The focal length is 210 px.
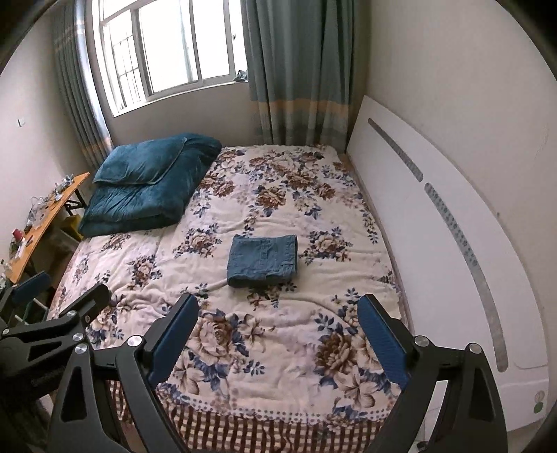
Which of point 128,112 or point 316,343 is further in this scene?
point 128,112

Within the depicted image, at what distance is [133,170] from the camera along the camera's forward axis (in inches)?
42.37

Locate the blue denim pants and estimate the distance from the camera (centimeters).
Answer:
[263,260], 82.4 centimeters

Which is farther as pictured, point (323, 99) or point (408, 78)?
point (323, 99)

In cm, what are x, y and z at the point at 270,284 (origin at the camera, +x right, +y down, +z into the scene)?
(-2.5, 17.6, 80.1)

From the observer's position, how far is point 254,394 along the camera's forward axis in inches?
21.20

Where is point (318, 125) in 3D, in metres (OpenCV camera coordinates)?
(0.326, -0.892, 1.540)

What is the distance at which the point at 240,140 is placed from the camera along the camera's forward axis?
172.4 cm

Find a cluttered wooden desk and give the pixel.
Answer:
(38, 223)

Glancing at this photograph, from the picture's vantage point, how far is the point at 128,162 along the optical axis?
110.1 centimetres

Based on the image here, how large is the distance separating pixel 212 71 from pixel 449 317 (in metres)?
2.184

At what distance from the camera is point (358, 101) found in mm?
1304

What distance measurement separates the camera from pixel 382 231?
97.8 cm

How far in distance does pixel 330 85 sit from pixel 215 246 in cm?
136.4

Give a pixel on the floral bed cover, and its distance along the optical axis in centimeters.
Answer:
(265,335), 67.5 centimeters

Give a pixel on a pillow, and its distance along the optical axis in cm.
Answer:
(142, 161), 108.0 cm

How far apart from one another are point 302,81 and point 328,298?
1.469 meters

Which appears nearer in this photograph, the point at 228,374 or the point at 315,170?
the point at 228,374

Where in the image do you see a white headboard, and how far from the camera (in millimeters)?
(435,216), 631 millimeters

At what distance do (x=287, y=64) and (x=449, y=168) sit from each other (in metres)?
1.254

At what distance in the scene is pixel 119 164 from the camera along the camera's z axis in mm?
1106

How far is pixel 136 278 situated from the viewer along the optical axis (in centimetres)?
81.5
